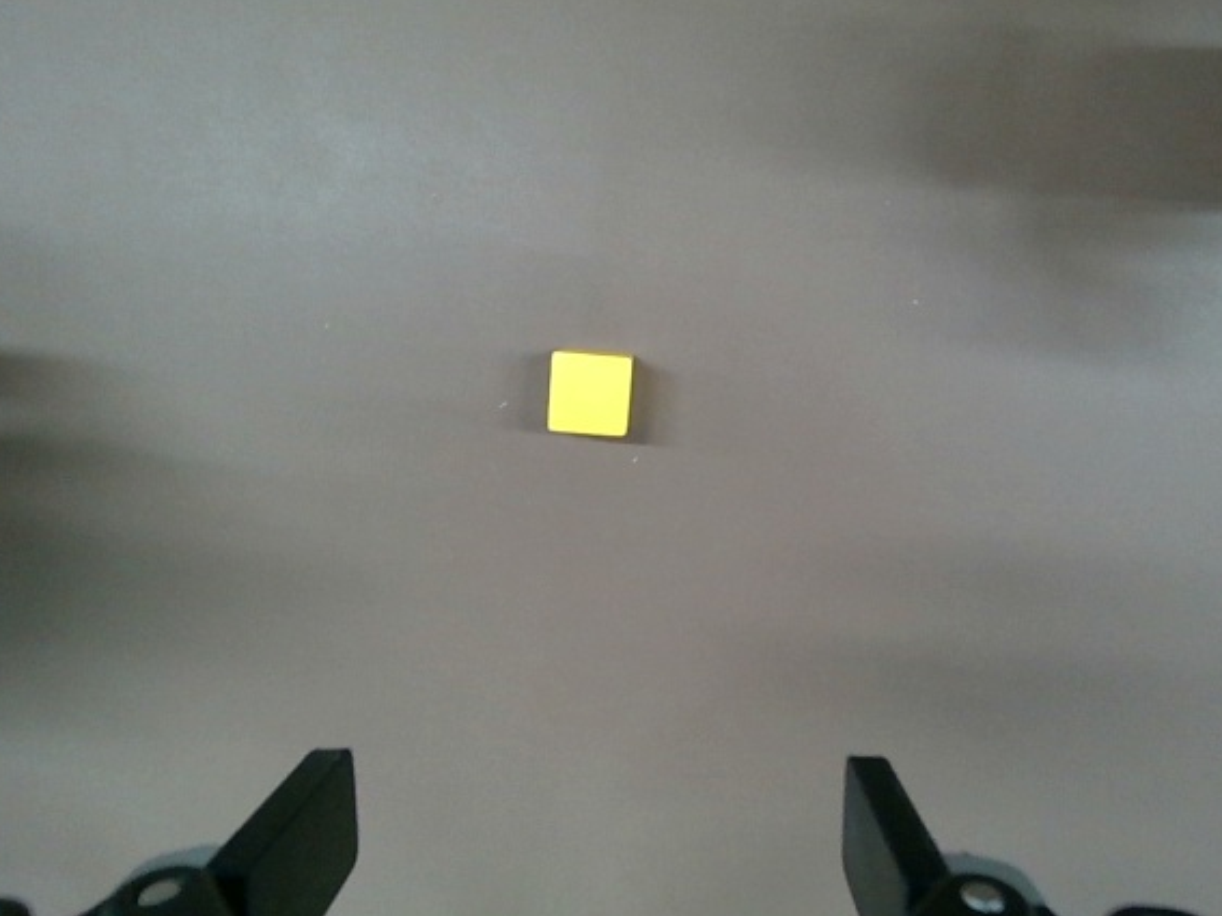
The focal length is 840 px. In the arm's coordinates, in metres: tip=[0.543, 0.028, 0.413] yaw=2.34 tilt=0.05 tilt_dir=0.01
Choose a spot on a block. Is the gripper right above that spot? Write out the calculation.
Block: pixel (589, 395)
Going straight down, the gripper lands at: (662, 467)
Error right in the image ≈ -0.044 m
Error up in the image ≈ 0.052 m
Image right, in the arm's axes = (cos(yaw), sin(yaw)) = (cos(2.34), sin(2.34)) = (-0.696, 0.718)
Image up, in the arm's axes = (-sin(yaw), cos(yaw)) = (-0.718, -0.696)
Move = error right × image right + error up × image up = -0.044 × (-0.696, 0.718) + 0.052 × (-0.718, -0.696) = (-0.007, -0.068) m
Goal = tip + move = (0.543, 0.028) + (-0.007, -0.068) = (0.536, -0.040) m
Distance to move = √((-0.007)² + (-0.068)²) = 0.068 m
Lined up (within 0.02 m)? 0.068 ≥ 0.02, so no
